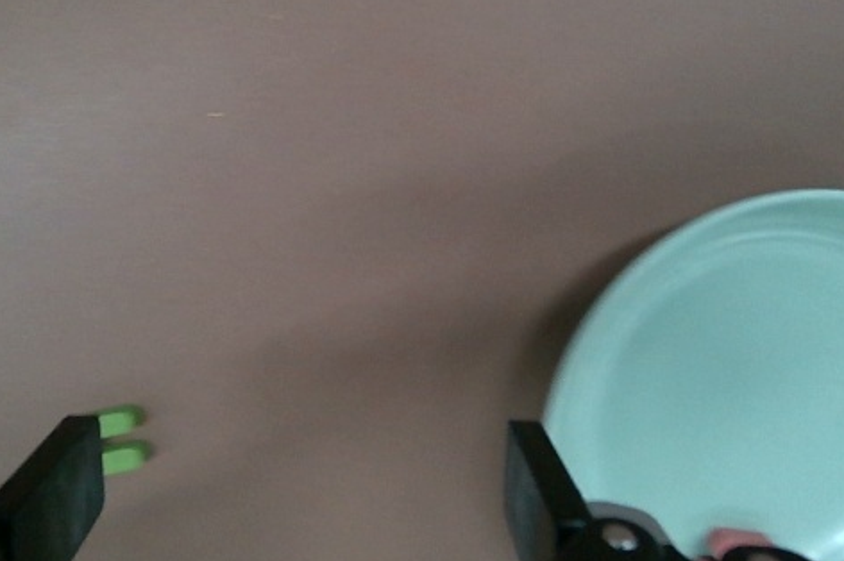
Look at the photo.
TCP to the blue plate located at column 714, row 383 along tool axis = 10.3cm
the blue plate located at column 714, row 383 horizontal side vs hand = right
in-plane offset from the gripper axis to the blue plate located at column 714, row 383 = 15.4cm to the right / 3.1cm down
